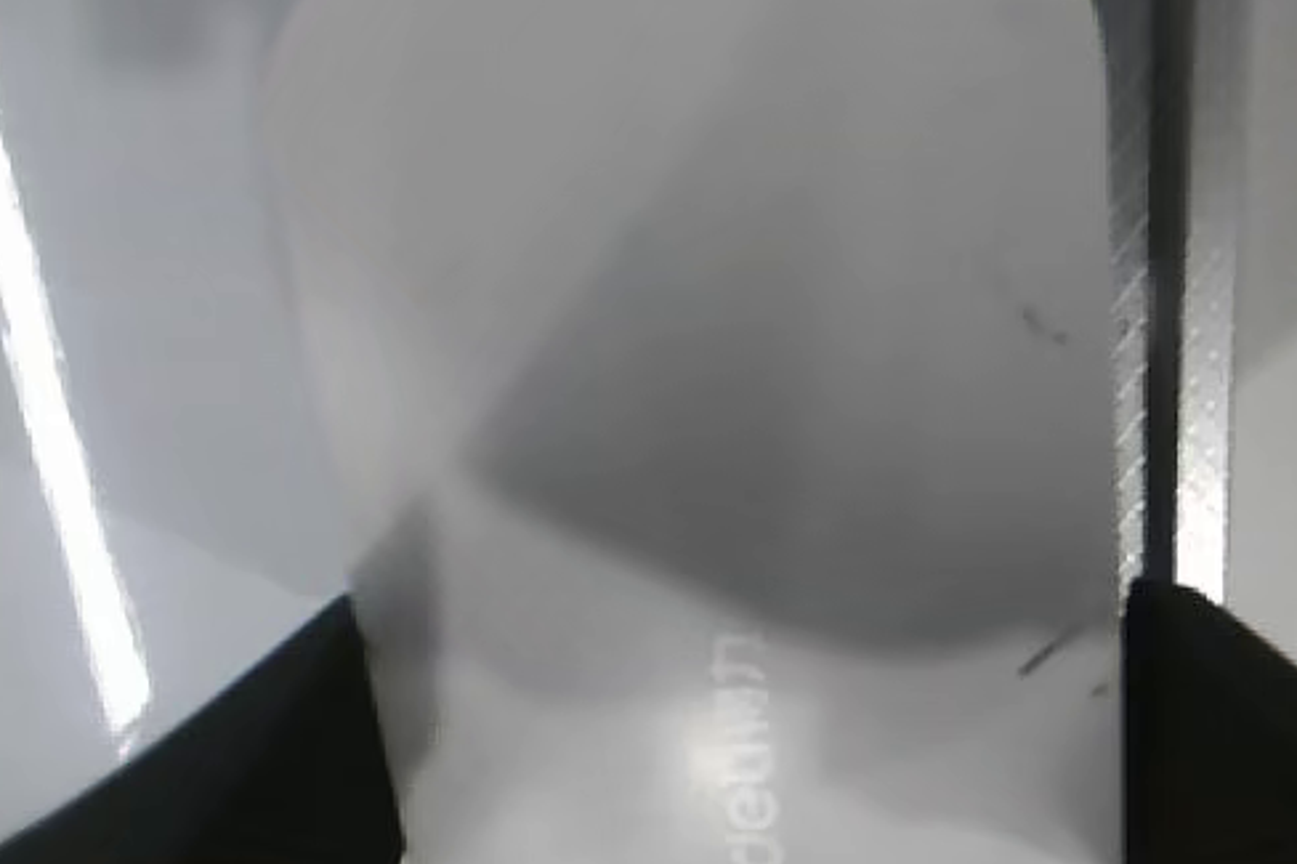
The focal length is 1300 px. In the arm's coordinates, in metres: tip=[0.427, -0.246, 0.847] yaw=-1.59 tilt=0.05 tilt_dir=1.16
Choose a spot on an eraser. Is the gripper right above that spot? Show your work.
Eraser: pixel (713, 477)
Going straight down, the gripper lands at: (761, 671)
Gap right in the picture ≈ -0.003 m
Gap up in the picture ≈ 0.026 m
Picture right, in the arm's axes = (cos(yaw), sin(yaw)) = (cos(-1.59), sin(-1.59)) = (-0.019, -1.000)
Picture up, in the arm's axes = (-sin(yaw), cos(yaw)) = (1.000, -0.019)
Move = gap right * picture right + gap up * picture up = -0.003 * (-0.019, -1.000) + 0.026 * (1.000, -0.019) = (0.026, 0.003) m
Goal = tip + move = (0.427, -0.246) + (0.026, 0.003) = (0.453, -0.243) m
Length of the move = sqrt(0.026^2 + 0.003^2) = 0.026 m
Lined up (within 0.02 m)? 0.026 >= 0.02, so no
